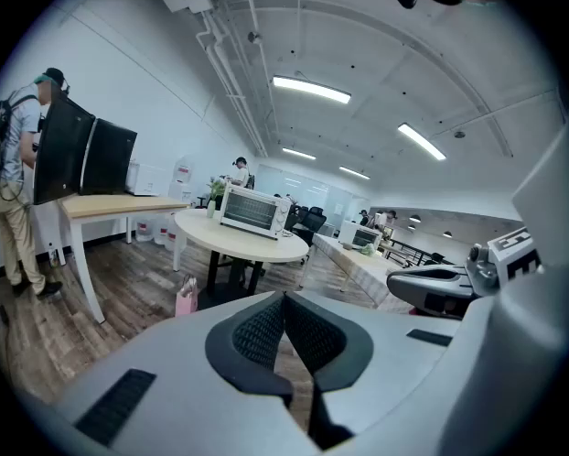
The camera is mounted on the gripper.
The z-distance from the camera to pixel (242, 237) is 85 cm.
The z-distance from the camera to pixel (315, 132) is 485 cm.
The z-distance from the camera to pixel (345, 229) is 172 cm.
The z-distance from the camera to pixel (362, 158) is 572 cm.
